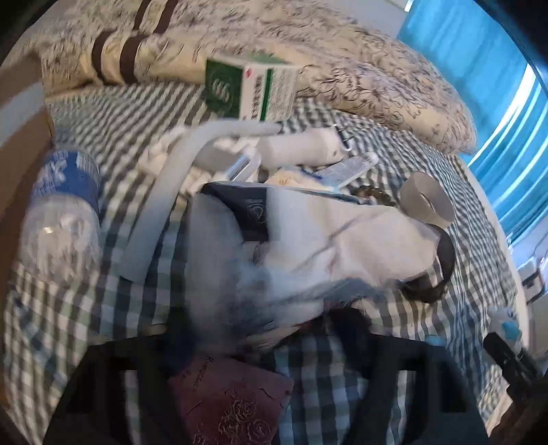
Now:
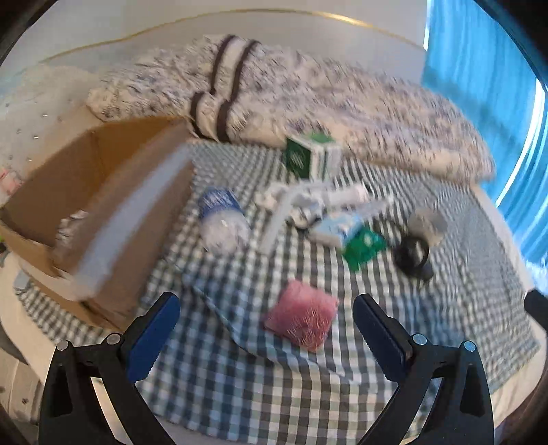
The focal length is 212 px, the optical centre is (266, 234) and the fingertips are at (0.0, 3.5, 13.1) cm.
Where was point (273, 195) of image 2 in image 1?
[163, 148]
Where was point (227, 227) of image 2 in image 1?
[52, 235]
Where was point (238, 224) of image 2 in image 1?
[75, 224]
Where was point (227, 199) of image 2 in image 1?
[59, 172]
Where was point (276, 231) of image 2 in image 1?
[156, 223]
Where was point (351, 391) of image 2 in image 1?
out of view
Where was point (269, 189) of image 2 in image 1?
[162, 139]
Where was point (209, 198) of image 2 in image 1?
[40, 173]
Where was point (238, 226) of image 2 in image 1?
[76, 227]
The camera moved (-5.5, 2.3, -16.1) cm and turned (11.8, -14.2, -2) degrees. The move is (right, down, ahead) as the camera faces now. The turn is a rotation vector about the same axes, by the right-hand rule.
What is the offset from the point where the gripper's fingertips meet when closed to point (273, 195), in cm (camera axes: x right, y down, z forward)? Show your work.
In image 1: (163, 148)
Lens distortion: too large to triangulate
Estimated depth ≈ 34.5 cm
Right of the camera = (x - centre x) × depth / focal length = (273 - 266) × 34.5 / 212 = 1.1 cm
Down from the camera = (y - centre y) × depth / focal length = (195 - 234) × 34.5 / 212 = -6.3 cm
From the fingertips = (right, down, depth) - fingertips = (1.1, -6.3, 34.5) - (0.0, 3.5, 13.1) = (1.1, -9.8, 21.4) cm
Would closing now pinch that exact spot? no
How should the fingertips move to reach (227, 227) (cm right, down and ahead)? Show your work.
In image 1: (52, 235)
Lens distortion: too large to triangulate
Estimated depth ≈ 26.2 cm
Right of the camera = (x - centre x) × depth / focal length = (227 - 266) × 26.2 / 212 = -4.8 cm
Down from the camera = (y - centre y) × depth / focal length = (227 - 234) × 26.2 / 212 = -0.9 cm
From the fingertips = (right, down, depth) - fingertips = (-4.8, -0.9, 26.2) - (0.0, 3.5, 13.1) = (-4.8, -4.4, 13.1) cm
Would closing now pinch that exact spot? no
